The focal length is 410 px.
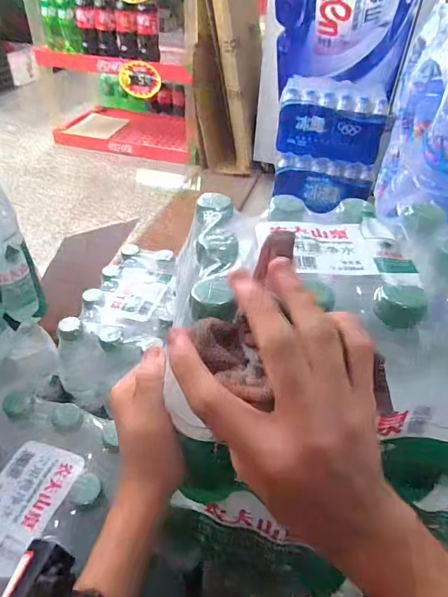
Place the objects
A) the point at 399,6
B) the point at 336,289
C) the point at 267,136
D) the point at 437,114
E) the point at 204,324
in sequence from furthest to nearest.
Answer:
the point at 267,136, the point at 399,6, the point at 437,114, the point at 336,289, the point at 204,324

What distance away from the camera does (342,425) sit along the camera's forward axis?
21.0cm

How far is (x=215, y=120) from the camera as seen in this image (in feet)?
6.47

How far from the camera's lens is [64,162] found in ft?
6.99

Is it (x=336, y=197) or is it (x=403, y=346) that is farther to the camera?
(x=336, y=197)

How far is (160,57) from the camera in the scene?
78.99 inches

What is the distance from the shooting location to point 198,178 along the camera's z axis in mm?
2115

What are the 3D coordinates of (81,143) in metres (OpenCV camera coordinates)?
(-0.788, -0.855, 2.283)

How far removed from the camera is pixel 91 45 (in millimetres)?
1981

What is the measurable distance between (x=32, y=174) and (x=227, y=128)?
963mm

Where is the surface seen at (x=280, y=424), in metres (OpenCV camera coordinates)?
(0.028, 0.062, 0.203)

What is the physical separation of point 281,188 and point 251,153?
420 millimetres

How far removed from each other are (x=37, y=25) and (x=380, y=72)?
1659mm

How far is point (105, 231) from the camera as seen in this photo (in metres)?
0.78

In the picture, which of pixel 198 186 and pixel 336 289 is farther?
pixel 198 186

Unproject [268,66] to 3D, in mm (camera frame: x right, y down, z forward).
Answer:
(199, -1040, 1849)

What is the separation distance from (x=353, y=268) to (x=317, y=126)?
148.7 centimetres

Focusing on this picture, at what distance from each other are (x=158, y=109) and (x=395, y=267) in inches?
106.69

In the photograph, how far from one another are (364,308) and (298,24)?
183.2 centimetres

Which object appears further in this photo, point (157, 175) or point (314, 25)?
point (157, 175)

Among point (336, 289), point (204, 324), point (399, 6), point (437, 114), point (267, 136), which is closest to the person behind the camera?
point (204, 324)

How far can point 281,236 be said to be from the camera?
0.861 feet

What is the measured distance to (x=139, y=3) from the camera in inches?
69.78
